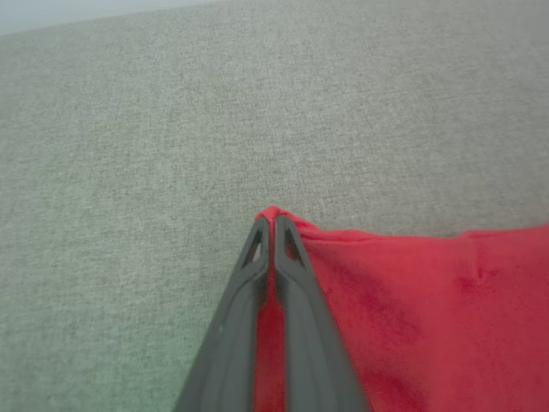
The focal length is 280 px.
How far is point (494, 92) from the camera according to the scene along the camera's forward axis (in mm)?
150

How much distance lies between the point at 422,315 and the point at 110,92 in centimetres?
18.6

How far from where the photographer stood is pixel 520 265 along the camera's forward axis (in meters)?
0.106

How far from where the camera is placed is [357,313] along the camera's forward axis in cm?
10.1

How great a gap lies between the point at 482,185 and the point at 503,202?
1.1cm

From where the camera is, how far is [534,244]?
4.29 inches

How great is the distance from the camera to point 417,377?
0.300 ft

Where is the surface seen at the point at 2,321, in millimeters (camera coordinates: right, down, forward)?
(-109, 46, 101)

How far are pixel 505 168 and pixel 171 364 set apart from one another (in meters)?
0.167

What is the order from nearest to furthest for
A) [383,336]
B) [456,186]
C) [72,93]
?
1. [383,336]
2. [456,186]
3. [72,93]

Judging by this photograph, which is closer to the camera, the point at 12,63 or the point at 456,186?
the point at 456,186

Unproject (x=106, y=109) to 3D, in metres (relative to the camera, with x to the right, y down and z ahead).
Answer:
(-0.090, -0.052, 0.146)

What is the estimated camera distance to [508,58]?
165 mm

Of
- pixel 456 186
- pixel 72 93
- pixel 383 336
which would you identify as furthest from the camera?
pixel 72 93

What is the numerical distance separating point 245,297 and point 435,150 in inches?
4.55

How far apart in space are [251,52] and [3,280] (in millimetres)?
168

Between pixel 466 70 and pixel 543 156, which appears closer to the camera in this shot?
pixel 543 156

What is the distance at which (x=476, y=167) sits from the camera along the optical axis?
129mm

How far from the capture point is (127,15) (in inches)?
7.57

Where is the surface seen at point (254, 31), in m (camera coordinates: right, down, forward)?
(-0.012, -0.111, 0.177)

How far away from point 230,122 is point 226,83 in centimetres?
2.9

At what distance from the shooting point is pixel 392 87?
15.1 centimetres
